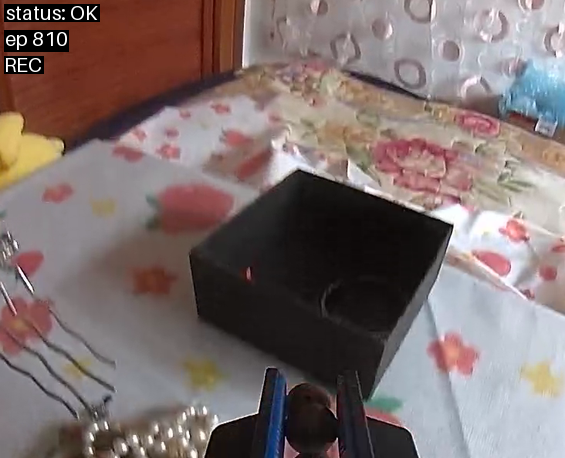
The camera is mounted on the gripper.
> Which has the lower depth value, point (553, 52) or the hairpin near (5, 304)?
The hairpin near (5, 304).
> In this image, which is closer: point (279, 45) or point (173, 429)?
Point (173, 429).
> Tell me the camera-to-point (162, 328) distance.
About 30.5 centimeters.
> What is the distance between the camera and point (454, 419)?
About 25.3 centimeters.
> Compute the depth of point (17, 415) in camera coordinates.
About 24.0 centimeters.
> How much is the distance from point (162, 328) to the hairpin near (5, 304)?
About 13.1 centimeters.
